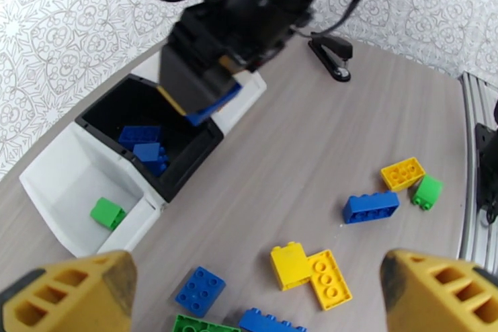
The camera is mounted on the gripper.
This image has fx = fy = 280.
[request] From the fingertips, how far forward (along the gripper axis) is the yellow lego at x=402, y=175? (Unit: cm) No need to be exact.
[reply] 21 centimeters
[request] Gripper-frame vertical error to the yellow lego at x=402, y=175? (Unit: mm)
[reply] 117 millimeters down
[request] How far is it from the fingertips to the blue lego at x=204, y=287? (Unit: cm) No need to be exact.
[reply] 20 centimeters
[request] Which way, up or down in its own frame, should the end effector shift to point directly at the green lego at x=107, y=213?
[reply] down
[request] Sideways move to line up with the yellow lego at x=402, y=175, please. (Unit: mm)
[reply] 201 millimeters right
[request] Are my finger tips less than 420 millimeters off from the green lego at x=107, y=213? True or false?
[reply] true
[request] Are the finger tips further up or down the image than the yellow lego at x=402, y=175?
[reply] down
